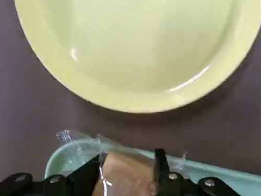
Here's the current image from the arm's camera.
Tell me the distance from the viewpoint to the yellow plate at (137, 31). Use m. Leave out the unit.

0.167

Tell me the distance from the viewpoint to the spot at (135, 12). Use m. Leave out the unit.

0.164

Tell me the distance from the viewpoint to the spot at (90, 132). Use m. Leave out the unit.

0.189

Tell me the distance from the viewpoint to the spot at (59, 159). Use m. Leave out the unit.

0.187

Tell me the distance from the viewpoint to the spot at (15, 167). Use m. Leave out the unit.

0.198

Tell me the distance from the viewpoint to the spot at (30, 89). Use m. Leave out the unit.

0.184

